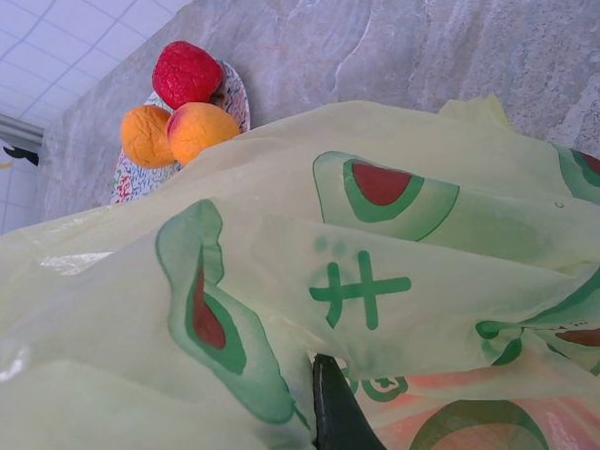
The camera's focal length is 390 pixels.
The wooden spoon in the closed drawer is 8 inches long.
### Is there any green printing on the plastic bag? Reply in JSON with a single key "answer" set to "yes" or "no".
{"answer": "yes"}

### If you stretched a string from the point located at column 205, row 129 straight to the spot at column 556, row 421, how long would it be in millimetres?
299

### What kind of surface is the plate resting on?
A grey, stone-look countertop

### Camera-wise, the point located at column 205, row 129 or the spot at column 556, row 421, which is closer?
spot at column 556, row 421

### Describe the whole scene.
A thin, pale yellow-green plastic bag printed with green and red shapes fills most of the view. Behind it, a red fruit and two orange fruits sit on a patterned plate on a grey stone-look surface. White tiles are visible in the upper left corner, and a dark pointed tip pokes in at the bottom.

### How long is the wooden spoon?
8 inches

